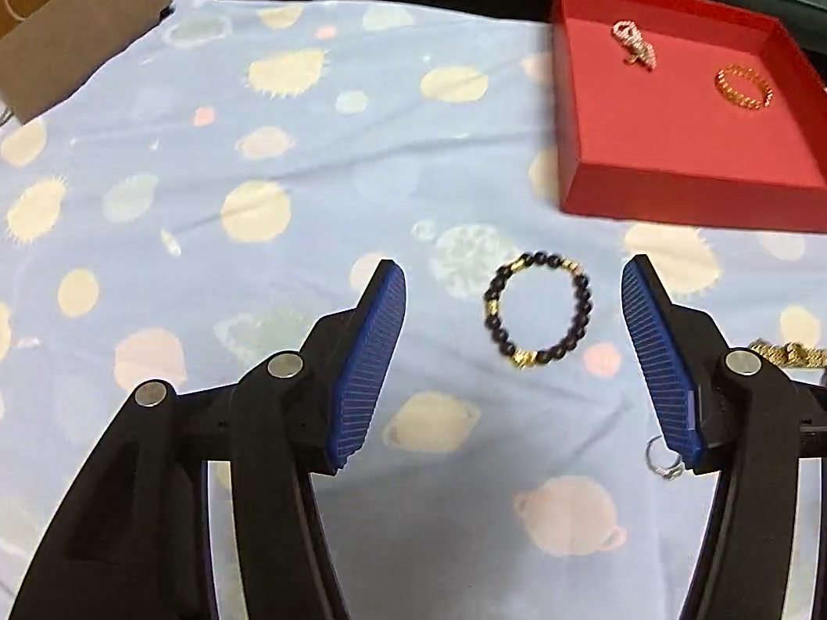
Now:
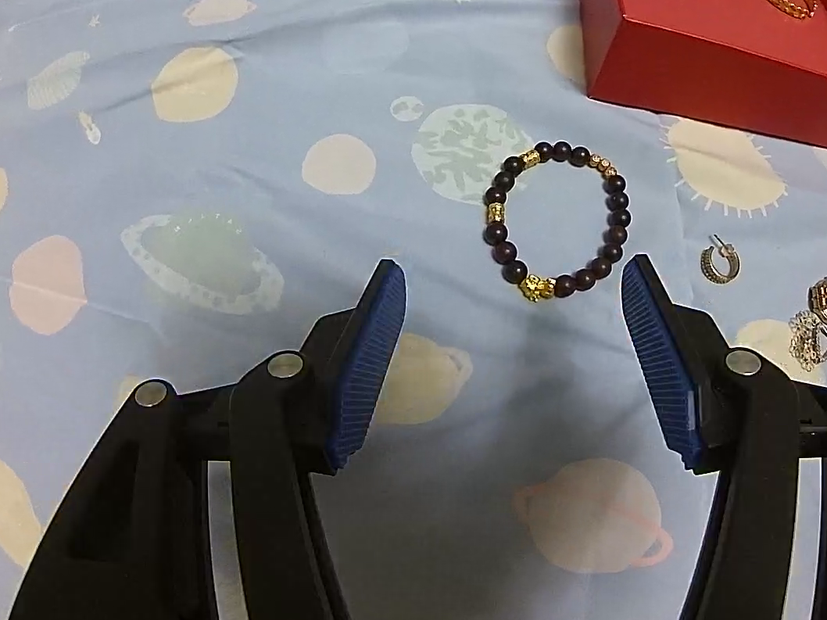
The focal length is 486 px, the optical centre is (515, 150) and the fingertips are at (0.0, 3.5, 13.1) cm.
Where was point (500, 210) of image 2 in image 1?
[496, 305]
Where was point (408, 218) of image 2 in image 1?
[429, 312]
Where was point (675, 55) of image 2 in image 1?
[623, 183]
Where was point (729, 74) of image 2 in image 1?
[677, 186]
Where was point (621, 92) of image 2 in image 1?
[587, 206]
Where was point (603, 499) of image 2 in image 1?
[575, 503]
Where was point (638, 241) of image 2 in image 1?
[598, 323]
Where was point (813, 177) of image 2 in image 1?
[752, 259]
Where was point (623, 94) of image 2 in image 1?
[589, 207]
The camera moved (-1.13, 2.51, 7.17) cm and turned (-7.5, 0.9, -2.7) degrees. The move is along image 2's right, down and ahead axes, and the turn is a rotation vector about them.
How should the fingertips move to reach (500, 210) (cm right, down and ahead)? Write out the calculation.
Same point in image 1: (496, 305)
Lens distortion: too large to triangulate
Depth by eye ≈ 17.8 cm
Right of the camera = (x - centre x) * depth / focal length = (500 - 515) * 17.8 / 486 = -0.5 cm
Down from the camera = (y - centre y) * depth / focal length = (210 - 150) * 17.8 / 486 = 2.2 cm
Offset = (right, down, depth) - fingertips = (-0.5, 2.2, 17.8) - (0.0, 3.5, 13.1) = (-0.5, -1.3, 4.7) cm
Is that point where the fingertips would close? no
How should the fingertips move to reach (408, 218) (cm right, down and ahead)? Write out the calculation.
Same point in image 1: (429, 312)
Lens distortion: too large to triangulate
Depth by eye ≈ 17.3 cm
Right of the camera = (x - centre x) * depth / focal length = (408 - 515) * 17.3 / 486 = -3.8 cm
Down from the camera = (y - centre y) * depth / focal length = (218 - 150) * 17.3 / 486 = 2.4 cm
Offset = (right, down, depth) - fingertips = (-3.8, 2.4, 17.3) - (0.0, 3.5, 13.1) = (-3.8, -1.1, 4.2) cm
Is that point where the fingertips would close? no
